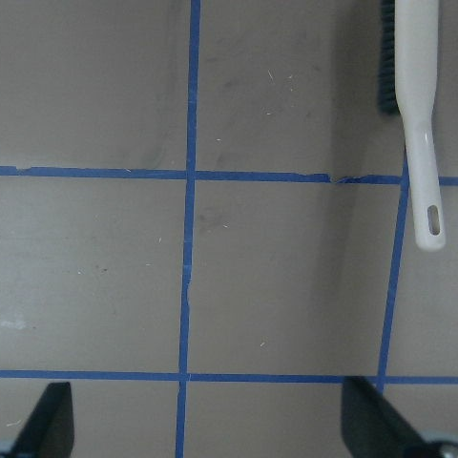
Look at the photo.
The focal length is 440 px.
I need to point straight at the brush handle @ 415,14. How much left/right, how much up/down? 21.2 centimeters to the right and 23.1 centimeters up
How far is it, along the gripper's heading, from the fingertips to the brush handle @ 415,14? 27.5 centimeters
